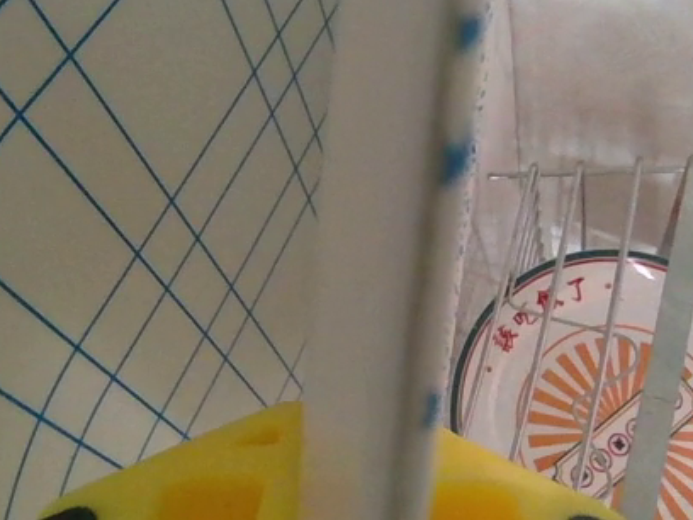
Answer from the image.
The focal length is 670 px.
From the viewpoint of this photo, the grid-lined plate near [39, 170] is 0.102 metres away.
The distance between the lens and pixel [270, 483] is 0.070 metres.
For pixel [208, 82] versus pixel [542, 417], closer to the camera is pixel [208, 82].
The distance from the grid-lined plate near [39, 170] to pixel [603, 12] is 0.315 metres.
